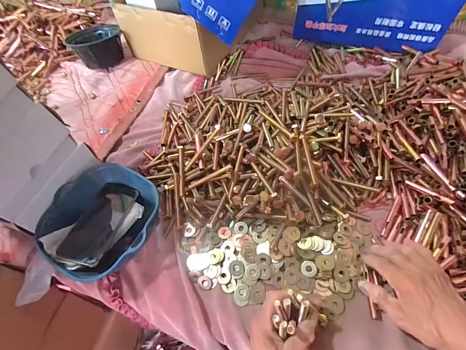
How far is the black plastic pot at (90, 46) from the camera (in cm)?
80.0
